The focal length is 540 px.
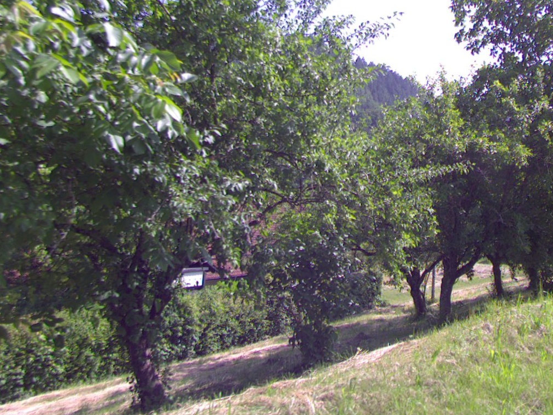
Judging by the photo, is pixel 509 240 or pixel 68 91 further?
pixel 509 240

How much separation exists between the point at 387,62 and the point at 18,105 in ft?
10.3

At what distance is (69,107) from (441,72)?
26.7 ft

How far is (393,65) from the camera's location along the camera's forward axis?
498 centimetres

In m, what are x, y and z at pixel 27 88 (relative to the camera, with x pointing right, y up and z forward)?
(-1.60, 0.75, 3.69)

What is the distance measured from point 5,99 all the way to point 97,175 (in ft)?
3.87

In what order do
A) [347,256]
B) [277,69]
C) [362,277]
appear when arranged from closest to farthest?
[277,69] < [347,256] < [362,277]

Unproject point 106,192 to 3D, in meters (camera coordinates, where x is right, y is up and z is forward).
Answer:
(-1.38, 0.12, 4.63)

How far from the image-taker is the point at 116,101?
3691mm

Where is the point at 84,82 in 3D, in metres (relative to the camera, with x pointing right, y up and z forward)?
(-1.16, 0.74, 3.42)

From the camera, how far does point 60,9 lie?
11.4 ft

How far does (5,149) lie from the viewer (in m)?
4.63

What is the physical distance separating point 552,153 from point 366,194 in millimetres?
5288

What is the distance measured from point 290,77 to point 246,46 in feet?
2.79

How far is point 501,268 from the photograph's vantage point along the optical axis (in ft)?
61.3

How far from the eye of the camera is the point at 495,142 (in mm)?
8162

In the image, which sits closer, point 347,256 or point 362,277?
point 347,256

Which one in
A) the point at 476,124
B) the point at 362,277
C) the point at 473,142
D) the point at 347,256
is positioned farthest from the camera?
the point at 362,277

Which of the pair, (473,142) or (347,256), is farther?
(473,142)

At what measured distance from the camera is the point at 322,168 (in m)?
6.07

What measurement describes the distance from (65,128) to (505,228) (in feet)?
28.3

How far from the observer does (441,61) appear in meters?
10.2

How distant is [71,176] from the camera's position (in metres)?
4.66
